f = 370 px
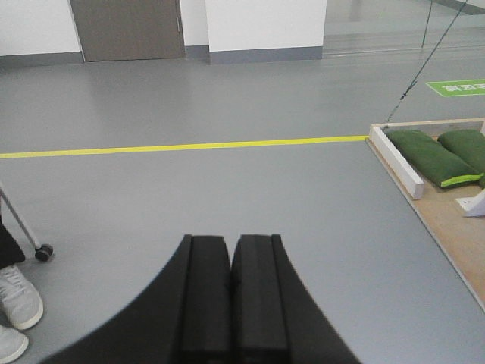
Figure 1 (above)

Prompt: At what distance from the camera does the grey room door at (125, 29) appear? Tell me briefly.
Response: It's 10.8 feet away.

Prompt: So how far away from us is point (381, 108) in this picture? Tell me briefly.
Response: About 7.5 feet.

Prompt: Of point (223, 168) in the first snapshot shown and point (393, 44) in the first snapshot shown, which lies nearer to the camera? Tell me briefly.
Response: Going with point (223, 168) in the first snapshot shown.

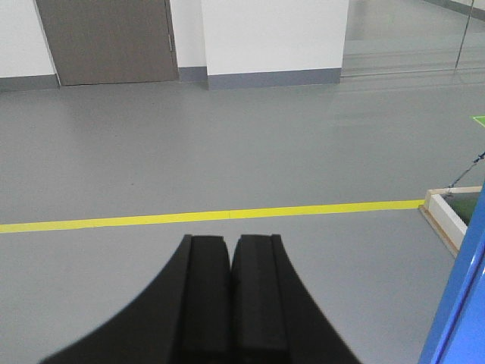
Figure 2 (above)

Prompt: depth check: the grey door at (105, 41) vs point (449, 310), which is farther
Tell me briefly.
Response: The grey door at (105, 41) is further.

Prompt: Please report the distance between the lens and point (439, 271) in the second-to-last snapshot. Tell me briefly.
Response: The depth is 4.0 feet.

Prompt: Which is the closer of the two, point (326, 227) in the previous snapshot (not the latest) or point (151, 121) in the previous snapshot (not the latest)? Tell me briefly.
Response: Closer: point (326, 227) in the previous snapshot (not the latest)

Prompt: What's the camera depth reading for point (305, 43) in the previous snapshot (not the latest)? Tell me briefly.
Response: It's about 10.3 feet away.

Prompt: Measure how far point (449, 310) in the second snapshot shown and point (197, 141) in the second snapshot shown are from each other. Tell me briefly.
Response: 5.1 feet or so.

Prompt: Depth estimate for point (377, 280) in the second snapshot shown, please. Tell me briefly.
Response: It's about 4.0 feet away.

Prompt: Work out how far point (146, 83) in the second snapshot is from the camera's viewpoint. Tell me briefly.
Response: Somewhere near 9.6 feet.

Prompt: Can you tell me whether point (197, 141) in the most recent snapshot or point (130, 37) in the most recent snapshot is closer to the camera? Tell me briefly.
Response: The closer one is point (197, 141) in the most recent snapshot.

